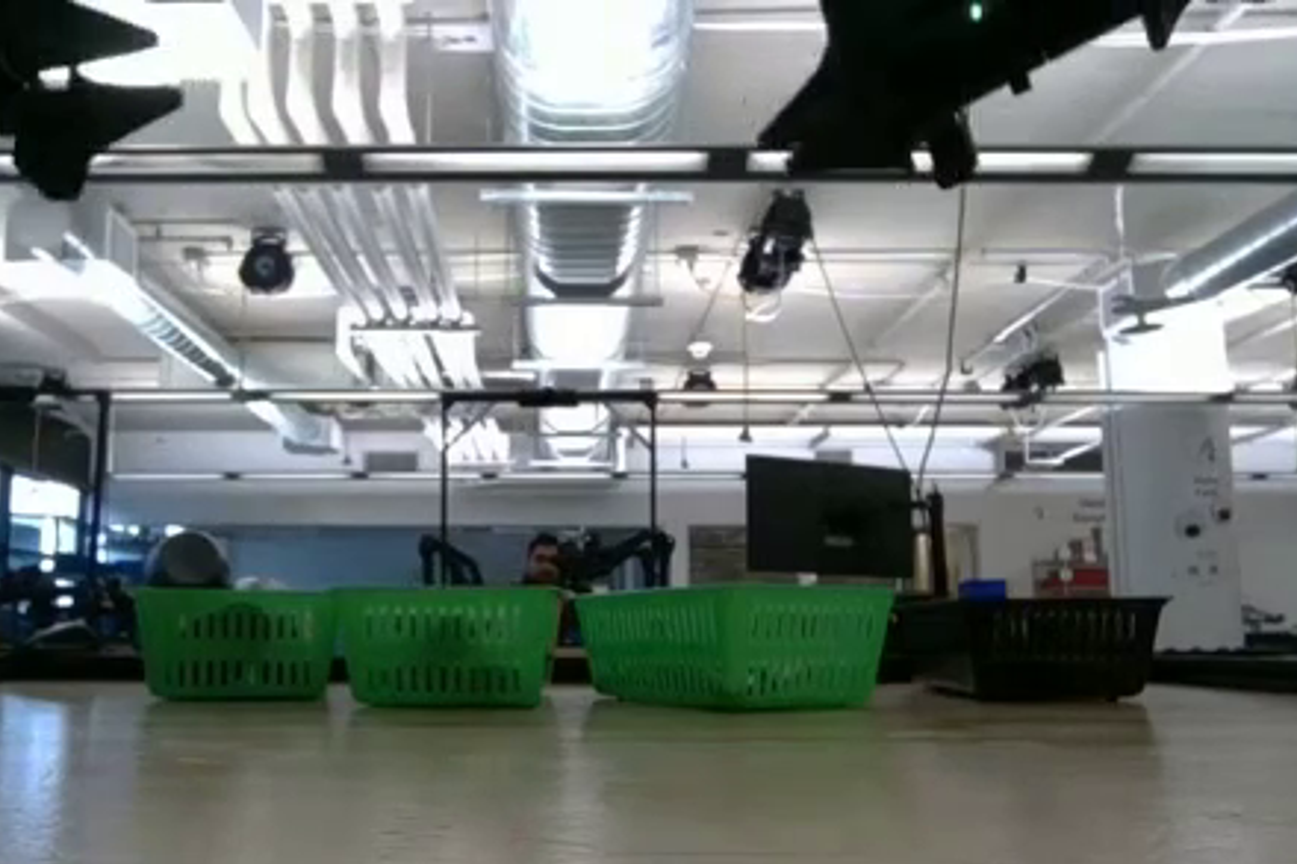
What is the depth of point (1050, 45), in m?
0.513
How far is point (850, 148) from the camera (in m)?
0.605
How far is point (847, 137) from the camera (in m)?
0.607
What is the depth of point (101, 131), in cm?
59.6
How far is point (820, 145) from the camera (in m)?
0.615
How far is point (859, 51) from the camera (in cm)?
49.0
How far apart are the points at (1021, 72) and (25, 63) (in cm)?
54.4
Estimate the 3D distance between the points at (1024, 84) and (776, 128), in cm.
13.7
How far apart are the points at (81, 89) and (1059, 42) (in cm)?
57.1
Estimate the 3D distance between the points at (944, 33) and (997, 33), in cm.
2.7
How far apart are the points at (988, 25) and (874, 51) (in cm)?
7.6
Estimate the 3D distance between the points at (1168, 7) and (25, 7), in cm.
59.8
